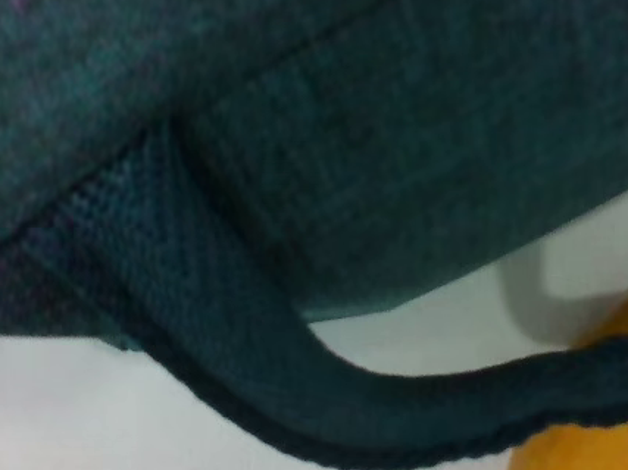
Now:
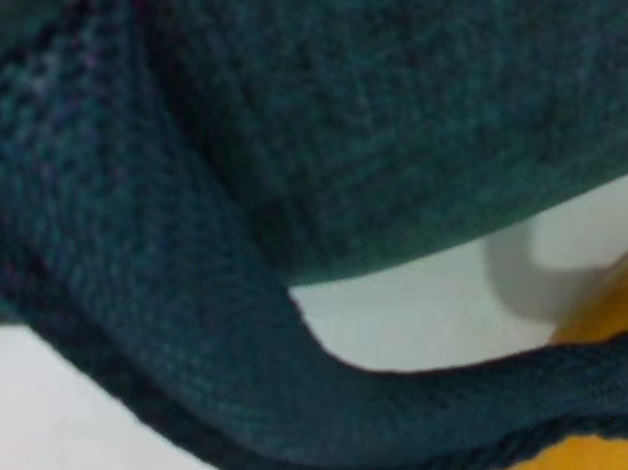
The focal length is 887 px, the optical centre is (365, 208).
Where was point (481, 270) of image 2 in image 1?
[500, 302]
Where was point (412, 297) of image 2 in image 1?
[440, 324]
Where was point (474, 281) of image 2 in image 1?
[493, 309]
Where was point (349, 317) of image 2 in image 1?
[385, 342]
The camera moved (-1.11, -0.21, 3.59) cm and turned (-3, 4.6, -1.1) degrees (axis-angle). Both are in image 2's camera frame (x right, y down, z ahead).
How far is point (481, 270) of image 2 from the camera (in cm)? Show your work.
In image 1: (500, 302)
Lens distortion: small
With the camera's turn undone = (500, 302) rotated by (3, -4.6, 1.1) degrees = (426, 256)
Parallax in x = 426 - 481 = -55 px
Pixels from centre = 426 - 365 = 61 px
Depth = (focal length * move right - pixels from centre * move ahead) / parallax = (887 * (-1.11) - 61 * 3.59) / (-55) = (-984.57 - 218.99) / (-55) = -1203.56 / (-55) = 21.9 cm
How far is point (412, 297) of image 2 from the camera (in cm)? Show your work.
In image 1: (440, 324)
Lens distortion: small
With the camera's turn undone = (440, 324) rotated by (3, -4.6, 1.1) degrees = (367, 277)
Parallax in x = 367 - 412 = -45 px
Pixels from centre = 367 - 365 = 2 px
Depth = (focal length * move right - pixels from centre * move ahead) / parallax = (887 * (-1.11) - 2 * 3.59) / (-45) = (-984.57 - 7.18) / (-45) = -991.75 / (-45) = 22.0 cm
